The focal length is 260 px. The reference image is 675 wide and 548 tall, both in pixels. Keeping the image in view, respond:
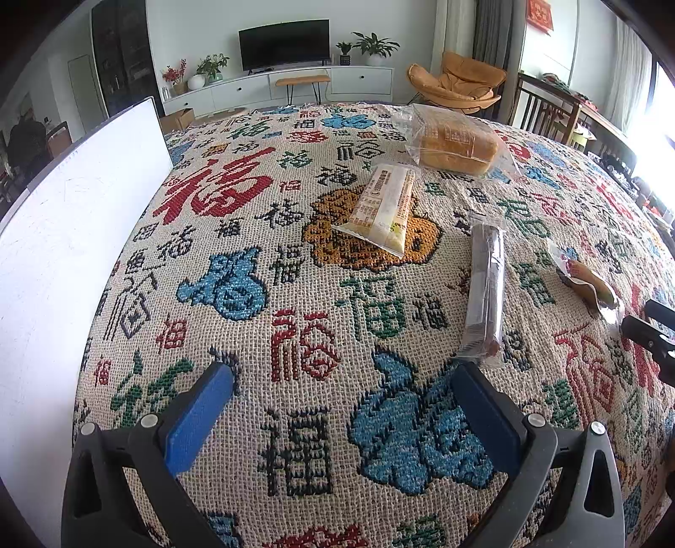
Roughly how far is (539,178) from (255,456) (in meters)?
0.387

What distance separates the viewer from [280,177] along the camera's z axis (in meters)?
0.207

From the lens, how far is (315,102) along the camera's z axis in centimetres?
199.1

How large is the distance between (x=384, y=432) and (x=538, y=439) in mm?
63

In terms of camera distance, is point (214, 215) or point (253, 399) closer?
point (253, 399)

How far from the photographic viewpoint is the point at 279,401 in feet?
0.338

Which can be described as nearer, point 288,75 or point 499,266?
point 499,266

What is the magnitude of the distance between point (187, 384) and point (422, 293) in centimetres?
12.9

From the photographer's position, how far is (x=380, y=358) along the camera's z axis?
4.53 inches

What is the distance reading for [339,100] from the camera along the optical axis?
6.559 ft

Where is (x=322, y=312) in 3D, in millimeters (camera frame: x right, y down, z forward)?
(-9, 11, 129)

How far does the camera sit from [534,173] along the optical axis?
0.804 ft

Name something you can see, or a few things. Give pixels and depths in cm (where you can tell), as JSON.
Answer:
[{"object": "patterned woven cloth", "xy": [295, 295], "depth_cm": 13.5}, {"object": "TV cabinet", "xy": [246, 89], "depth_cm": 180.3}, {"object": "corn-shaped snack", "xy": [589, 285]}, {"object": "bagged bread loaf", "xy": [454, 146], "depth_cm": 18.6}, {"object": "white panel", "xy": [63, 261]}, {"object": "orange chair", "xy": [460, 82], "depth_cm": 139.3}]

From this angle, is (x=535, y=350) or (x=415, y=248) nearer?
(x=535, y=350)

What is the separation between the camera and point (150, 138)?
0.598 ft

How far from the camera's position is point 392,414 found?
0.099m

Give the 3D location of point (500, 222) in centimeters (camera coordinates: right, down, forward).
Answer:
(12.7, -5.4, 17.5)

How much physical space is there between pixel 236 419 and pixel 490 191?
260 millimetres
